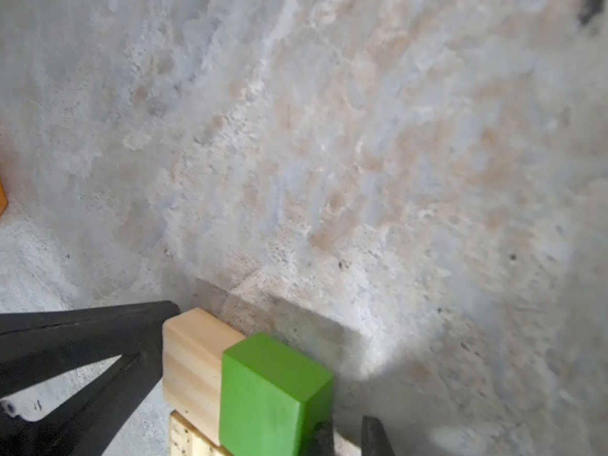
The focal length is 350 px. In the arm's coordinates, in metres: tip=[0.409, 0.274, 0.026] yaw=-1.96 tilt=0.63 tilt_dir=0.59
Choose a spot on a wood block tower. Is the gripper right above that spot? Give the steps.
Wood block tower: pixel (237, 424)
Spot straight below the gripper: (353, 427)
Error right in the image ≈ -0.029 m
Error up in the image ≈ 0.001 m
Image right, in the arm's axes = (cos(yaw), sin(yaw)) = (cos(-1.96), sin(-1.96)) = (-0.379, -0.925)
Image up, in the arm's axes = (-sin(yaw), cos(yaw)) = (0.925, -0.379)
Move = error right · image right + error up · image up = -0.029 · (-0.379, -0.925) + 0.001 · (0.925, -0.379) = (0.012, 0.026) m
Target = tip + move = (0.409, 0.274) + (0.012, 0.026) = (0.421, 0.300) m
Distance to move = √(0.012² + 0.026²) = 0.029 m
Lined up (within 0.02 m)? 0.029 ≥ 0.02, so no
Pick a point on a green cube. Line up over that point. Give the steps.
Green cube: pixel (269, 402)
Spot straight below the gripper: (353, 427)
Error right in the image ≈ -0.016 m
Error up in the image ≈ 0.012 m
Image right, in the arm's axes = (cos(yaw), sin(yaw)) = (cos(-1.96), sin(-1.96)) = (-0.379, -0.925)
Image up, in the arm's axes = (-sin(yaw), cos(yaw)) = (0.925, -0.379)
Move = error right · image right + error up · image up = -0.016 · (-0.379, -0.925) + 0.012 · (0.925, -0.379) = (0.017, 0.010) m
Target = tip + move = (0.409, 0.274) + (0.017, 0.010) = (0.426, 0.284) m
Distance to move = √(0.017² + 0.010²) = 0.01972 m
Lined up already (within 0.02 m)? 0.01972 < 0.02, so yes
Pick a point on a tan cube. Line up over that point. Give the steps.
Tan cube: pixel (192, 364)
Spot straight below the gripper: (353, 427)
Error right in the image ≈ -0.050 m
Error up in the image ≈ 0.012 m
Image right, in the arm's axes = (cos(yaw), sin(yaw)) = (cos(-1.96), sin(-1.96)) = (-0.379, -0.925)
Image up, in the arm's axes = (-sin(yaw), cos(yaw)) = (0.925, -0.379)
Move = error right · image right + error up · image up = -0.050 · (-0.379, -0.925) + 0.012 · (0.925, -0.379) = (0.030, 0.042) m
Target = tip + move = (0.409, 0.274) + (0.030, 0.042) = (0.439, 0.316) m
Distance to move = √(0.030² + 0.042²) = 0.052 m
Lined up already (within 0.02 m)? 0.052 ≥ 0.02, so no
